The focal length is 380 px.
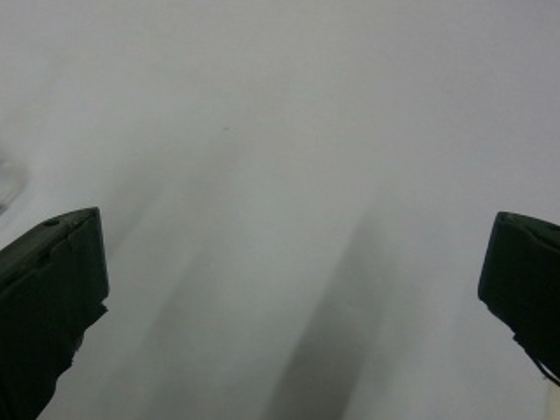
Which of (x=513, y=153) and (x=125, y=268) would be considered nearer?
(x=125, y=268)

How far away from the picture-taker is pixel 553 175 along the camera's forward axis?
18.0 centimetres

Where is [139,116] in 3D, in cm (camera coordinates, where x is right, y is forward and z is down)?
(-5.6, 14.8, -3.7)

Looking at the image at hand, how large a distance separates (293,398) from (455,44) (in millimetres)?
191

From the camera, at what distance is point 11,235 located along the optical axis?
0.390 ft

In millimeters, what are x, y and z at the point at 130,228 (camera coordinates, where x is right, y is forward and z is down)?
(-52, 130, 6)

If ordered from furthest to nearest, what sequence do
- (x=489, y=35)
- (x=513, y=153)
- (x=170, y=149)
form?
(x=489, y=35) → (x=513, y=153) → (x=170, y=149)

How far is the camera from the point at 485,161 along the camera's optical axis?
17.6 centimetres

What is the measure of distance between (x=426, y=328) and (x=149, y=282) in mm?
98

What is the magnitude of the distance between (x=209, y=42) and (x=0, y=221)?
11.2cm

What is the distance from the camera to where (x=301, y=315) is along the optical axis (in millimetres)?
131

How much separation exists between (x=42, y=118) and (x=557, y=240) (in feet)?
0.530

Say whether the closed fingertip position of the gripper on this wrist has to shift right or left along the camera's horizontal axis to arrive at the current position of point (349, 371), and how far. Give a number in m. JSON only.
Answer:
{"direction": "right", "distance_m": 0.020}

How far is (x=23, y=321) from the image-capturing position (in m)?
0.061

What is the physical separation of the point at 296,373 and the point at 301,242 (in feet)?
0.148

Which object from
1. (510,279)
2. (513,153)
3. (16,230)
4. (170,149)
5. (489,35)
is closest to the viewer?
(510,279)

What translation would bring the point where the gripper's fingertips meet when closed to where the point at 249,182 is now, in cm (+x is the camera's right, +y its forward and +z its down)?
(-1.5, 3.3, -1.8)

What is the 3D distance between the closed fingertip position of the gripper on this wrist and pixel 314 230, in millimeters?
32

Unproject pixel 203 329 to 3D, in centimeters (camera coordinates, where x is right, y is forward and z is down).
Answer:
(-2.5, 12.2, 3.9)

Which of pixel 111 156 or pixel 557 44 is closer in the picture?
pixel 111 156

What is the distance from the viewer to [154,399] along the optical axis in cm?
11.1

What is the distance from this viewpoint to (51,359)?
0.068m

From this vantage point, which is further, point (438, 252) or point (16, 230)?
point (438, 252)

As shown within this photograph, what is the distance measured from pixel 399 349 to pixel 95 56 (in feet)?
0.542

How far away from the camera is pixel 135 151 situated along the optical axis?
0.464 ft

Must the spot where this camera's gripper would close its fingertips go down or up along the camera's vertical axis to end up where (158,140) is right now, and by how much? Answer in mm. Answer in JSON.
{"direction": "up", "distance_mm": 34}

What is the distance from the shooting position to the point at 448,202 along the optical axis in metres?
0.163
